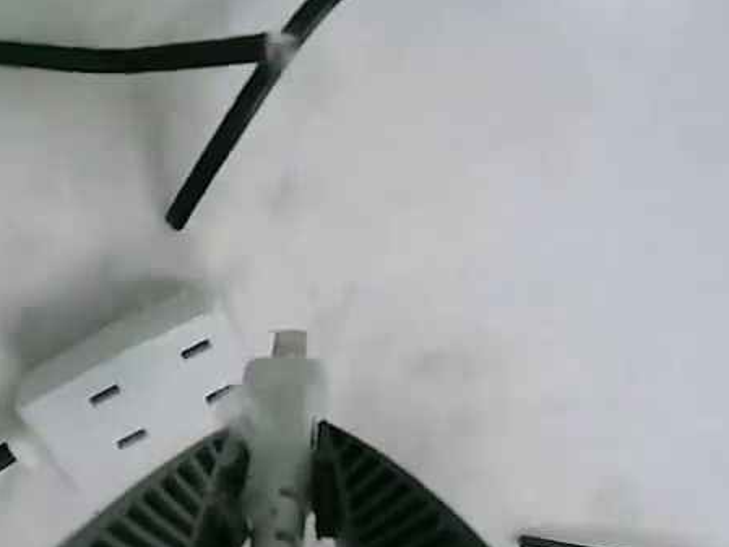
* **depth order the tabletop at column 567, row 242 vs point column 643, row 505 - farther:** Point column 643, row 505.
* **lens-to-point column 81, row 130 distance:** 15 centimeters.
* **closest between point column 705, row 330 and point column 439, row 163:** Point column 439, row 163.
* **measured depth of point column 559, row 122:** 19 centimeters.
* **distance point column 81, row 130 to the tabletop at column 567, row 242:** 13 centimeters.
